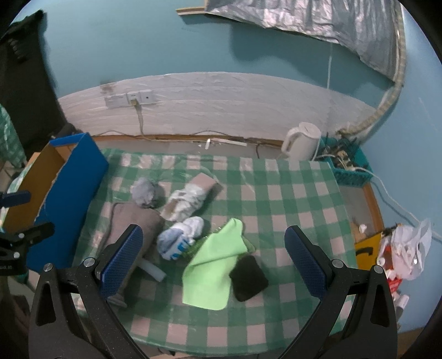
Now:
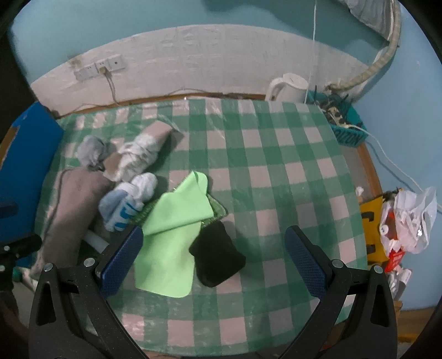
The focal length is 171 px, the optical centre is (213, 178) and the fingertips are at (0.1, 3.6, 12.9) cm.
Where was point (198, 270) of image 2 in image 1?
[233, 289]
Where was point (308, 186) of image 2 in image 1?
[314, 230]
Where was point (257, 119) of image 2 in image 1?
[279, 176]
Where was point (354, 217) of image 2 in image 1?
[349, 253]
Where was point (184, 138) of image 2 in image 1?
[223, 190]
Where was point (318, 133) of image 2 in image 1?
[325, 187]
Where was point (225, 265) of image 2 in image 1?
[256, 284]
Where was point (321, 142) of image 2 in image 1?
[327, 194]
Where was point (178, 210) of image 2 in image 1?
[221, 246]
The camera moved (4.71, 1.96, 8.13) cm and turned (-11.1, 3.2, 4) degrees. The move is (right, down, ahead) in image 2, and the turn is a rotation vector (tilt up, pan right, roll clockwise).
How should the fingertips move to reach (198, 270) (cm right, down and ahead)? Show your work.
Same point in image 1: (233, 289)
Lens distortion: too large to triangulate
Depth ≈ 17.5 cm
Right of the camera ≈ -1.8 cm
Down from the camera ≈ 10.5 cm
From the fingertips = (right, down, depth) - fingertips = (-1.8, 10.5, 17.5) - (0.1, 3.6, 12.9) = (-1.9, 6.9, 4.6) cm
Would closing now pinch that exact spot? no
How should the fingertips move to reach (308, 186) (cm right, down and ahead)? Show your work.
Same point in image 1: (314, 230)
Lens distortion: too large to triangulate
Depth ≈ 23.2 cm
Right of the camera ≈ 14.4 cm
Down from the camera ≈ 1.1 cm
From the fingertips = (right, down, depth) - fingertips = (14.4, 1.1, 23.2) - (0.1, 3.6, 12.9) = (14.3, -2.5, 10.3) cm
Would closing now pinch that exact spot? no
